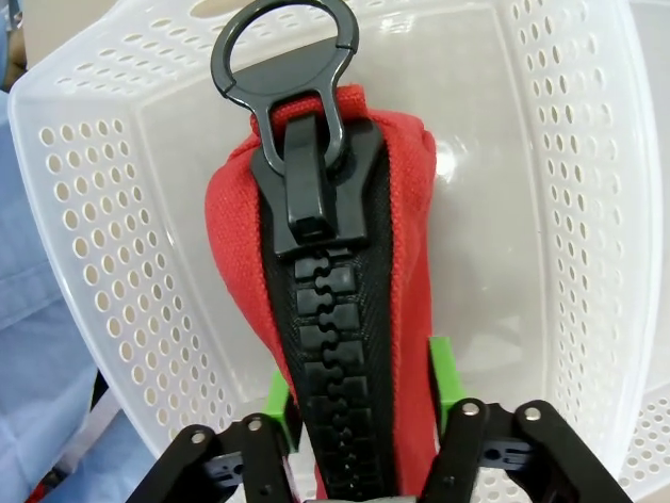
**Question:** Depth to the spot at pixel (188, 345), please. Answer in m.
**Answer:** 0.179 meters

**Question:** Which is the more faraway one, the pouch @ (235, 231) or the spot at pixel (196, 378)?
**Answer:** the spot at pixel (196, 378)

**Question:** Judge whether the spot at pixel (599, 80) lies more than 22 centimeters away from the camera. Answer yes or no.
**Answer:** no

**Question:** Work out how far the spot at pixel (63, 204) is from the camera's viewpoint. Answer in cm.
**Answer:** 12.3 centimeters

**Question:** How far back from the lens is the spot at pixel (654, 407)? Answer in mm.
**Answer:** 187 millimeters

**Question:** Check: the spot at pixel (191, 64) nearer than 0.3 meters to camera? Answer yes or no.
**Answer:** yes

